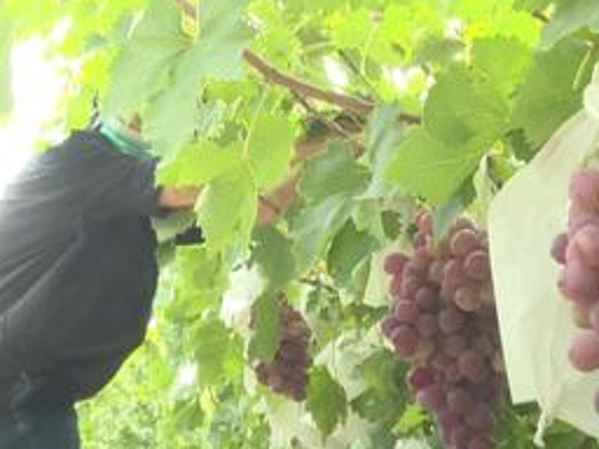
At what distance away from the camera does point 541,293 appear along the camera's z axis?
39.1 inches

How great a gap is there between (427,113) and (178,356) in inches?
123

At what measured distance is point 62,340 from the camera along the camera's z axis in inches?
108

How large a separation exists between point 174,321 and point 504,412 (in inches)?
90.1

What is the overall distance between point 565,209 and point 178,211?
156cm

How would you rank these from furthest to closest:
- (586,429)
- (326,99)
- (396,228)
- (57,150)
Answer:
(57,150) → (396,228) → (326,99) → (586,429)

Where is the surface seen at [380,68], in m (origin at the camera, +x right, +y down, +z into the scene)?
(0.10, -0.20, 1.61)

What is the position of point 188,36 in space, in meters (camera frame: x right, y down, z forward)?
(-0.10, -0.18, 1.21)

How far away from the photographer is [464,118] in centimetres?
112

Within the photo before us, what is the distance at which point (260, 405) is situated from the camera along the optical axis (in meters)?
3.55

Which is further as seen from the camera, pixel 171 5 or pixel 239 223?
pixel 239 223

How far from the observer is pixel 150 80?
1.15 m

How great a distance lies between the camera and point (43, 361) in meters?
2.79

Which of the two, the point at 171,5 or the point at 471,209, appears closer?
the point at 171,5

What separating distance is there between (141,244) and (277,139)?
1328mm

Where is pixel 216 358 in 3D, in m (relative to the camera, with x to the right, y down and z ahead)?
(-0.16, 0.27, 2.56)

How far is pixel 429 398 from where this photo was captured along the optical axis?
1571 mm

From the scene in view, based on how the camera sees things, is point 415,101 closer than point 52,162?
Yes

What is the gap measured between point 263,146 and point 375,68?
246mm

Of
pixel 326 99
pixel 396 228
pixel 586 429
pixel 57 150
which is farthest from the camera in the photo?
pixel 57 150

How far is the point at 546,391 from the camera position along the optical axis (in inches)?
38.2

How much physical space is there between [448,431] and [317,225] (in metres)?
0.31

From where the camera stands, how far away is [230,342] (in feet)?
8.58
